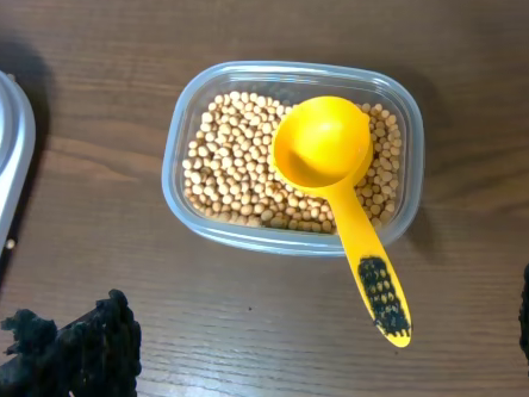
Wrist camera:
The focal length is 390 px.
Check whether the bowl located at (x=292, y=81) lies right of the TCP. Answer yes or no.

no

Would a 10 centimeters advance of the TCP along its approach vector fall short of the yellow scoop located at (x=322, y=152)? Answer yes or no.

yes

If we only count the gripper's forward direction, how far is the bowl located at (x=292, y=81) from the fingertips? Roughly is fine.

About 8 inches, forward only.

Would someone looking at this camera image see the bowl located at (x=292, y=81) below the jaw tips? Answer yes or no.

No.

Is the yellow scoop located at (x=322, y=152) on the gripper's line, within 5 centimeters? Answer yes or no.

yes

